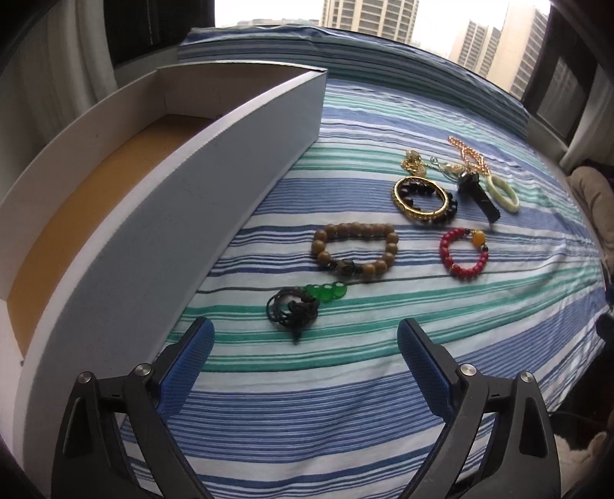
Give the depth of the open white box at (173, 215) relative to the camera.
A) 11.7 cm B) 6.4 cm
A)

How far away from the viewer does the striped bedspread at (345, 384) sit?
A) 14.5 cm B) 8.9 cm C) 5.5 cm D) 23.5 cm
A)

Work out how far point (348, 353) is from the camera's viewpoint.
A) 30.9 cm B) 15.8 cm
B)

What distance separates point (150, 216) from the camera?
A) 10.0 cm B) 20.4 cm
A)

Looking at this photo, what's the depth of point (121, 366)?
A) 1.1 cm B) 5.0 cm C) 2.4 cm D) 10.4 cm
D)

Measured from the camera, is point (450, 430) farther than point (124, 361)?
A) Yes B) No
B)

